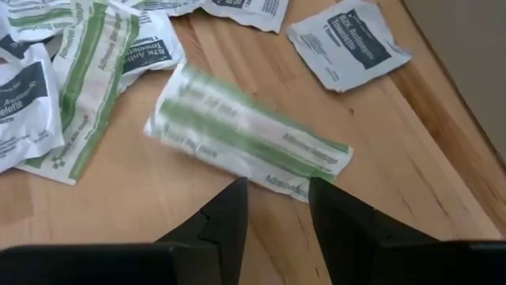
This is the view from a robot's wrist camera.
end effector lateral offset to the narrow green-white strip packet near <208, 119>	31 millimetres to the left
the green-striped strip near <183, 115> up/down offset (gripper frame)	28 millimetres up
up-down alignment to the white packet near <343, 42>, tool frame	58 millimetres up
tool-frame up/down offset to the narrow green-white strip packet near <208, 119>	26 millimetres up
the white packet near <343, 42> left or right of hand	right
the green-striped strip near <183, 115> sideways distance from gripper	42 millimetres to the left
